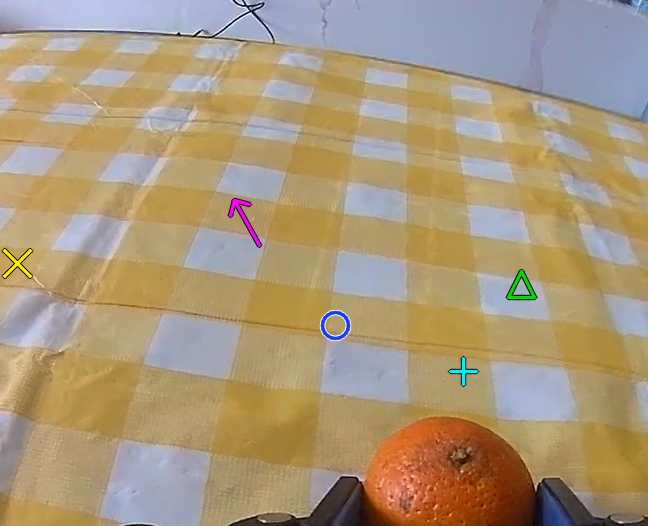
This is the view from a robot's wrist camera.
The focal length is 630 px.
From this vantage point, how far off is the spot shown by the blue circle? 24.0 centimetres
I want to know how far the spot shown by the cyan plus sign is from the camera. 22.7 centimetres
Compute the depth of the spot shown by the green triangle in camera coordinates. 27.4 centimetres
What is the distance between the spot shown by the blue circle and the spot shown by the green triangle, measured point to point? 9.2 centimetres
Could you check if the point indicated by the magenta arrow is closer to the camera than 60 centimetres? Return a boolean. true
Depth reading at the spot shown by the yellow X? 24.8 centimetres
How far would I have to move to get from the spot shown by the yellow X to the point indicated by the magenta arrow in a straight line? 10.6 centimetres
